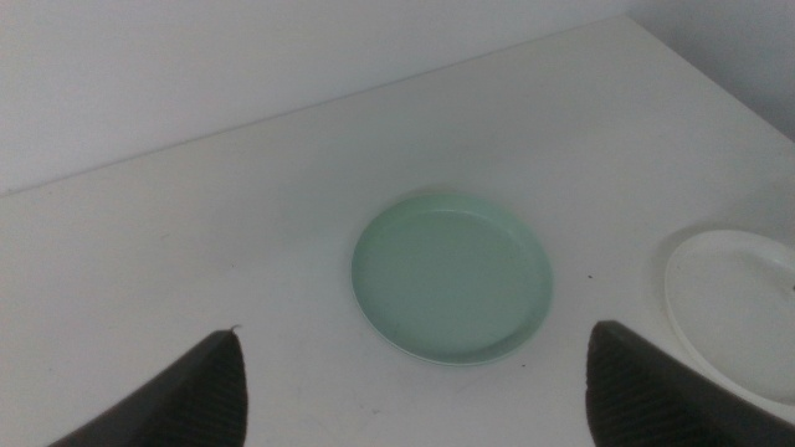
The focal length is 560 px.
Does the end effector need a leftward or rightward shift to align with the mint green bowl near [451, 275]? right
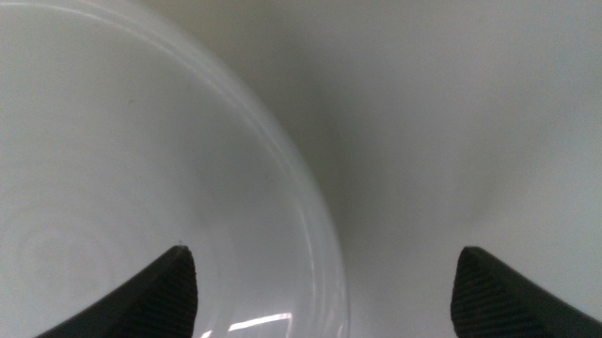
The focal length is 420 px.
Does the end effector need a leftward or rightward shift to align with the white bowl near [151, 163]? left
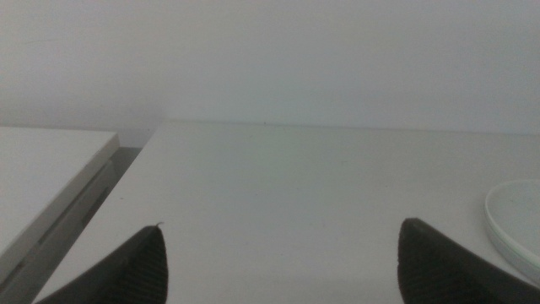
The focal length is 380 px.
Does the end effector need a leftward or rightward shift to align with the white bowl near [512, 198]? right
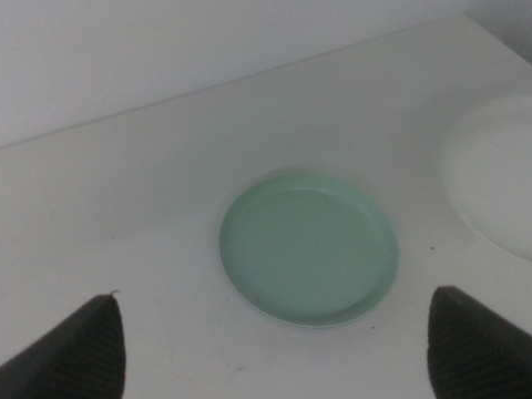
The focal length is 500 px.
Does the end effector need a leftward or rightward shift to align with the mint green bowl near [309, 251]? right
